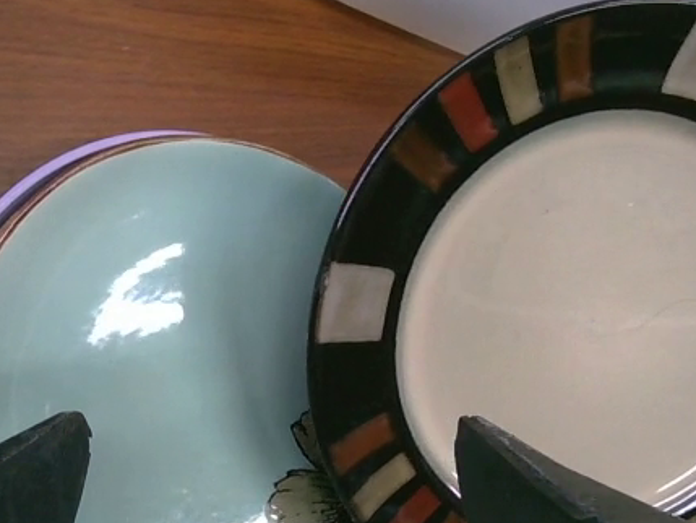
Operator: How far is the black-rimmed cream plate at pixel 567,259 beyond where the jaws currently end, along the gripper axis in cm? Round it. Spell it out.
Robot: nine centimetres
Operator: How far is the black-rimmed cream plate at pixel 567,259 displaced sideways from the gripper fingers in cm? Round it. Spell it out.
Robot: right: ten centimetres
